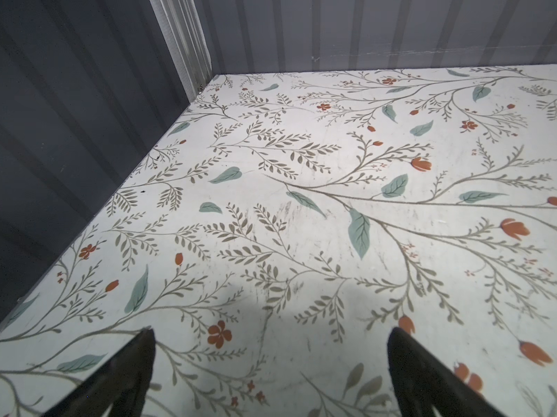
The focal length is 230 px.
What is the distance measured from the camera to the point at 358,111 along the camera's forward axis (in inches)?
10.59

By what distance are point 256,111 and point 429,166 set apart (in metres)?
0.20

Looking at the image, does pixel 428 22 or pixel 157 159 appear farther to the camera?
pixel 428 22

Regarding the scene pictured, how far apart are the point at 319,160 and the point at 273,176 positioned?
46 mm

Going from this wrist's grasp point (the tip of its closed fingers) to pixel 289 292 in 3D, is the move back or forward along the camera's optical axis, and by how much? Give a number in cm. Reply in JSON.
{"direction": "forward", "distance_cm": 5.8}

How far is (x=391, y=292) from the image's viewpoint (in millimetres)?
145

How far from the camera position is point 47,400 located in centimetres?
12.8

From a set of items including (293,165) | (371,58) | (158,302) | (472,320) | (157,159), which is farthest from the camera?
(371,58)

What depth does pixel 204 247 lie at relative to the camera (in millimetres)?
180

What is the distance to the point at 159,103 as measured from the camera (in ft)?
1.21

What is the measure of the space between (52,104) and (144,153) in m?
0.12

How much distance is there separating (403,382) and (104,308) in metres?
0.18

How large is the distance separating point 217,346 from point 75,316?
10.7 centimetres

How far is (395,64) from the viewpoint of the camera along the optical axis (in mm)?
353

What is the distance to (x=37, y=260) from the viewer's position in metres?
0.23

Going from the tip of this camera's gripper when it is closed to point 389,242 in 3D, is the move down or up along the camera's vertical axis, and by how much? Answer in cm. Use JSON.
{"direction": "up", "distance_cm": 2.9}

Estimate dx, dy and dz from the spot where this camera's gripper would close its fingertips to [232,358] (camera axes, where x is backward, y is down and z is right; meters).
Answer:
(-0.038, 0.029, -0.022)

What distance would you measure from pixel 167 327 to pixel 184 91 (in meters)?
0.40

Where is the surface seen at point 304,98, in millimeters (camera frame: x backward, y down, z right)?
(-300, -131, 33)

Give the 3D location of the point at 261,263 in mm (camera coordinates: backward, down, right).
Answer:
(-167, 37, -12)

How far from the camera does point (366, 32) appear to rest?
336 millimetres

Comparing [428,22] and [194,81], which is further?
[194,81]

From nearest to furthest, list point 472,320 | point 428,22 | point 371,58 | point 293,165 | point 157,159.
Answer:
1. point 472,320
2. point 293,165
3. point 157,159
4. point 428,22
5. point 371,58

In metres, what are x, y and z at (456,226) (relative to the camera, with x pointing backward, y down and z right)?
(-0.168, 0.012, 0.124)

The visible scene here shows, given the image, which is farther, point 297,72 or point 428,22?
point 297,72

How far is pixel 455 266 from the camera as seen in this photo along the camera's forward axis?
151mm

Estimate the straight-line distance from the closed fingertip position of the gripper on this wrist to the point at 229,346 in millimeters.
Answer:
55
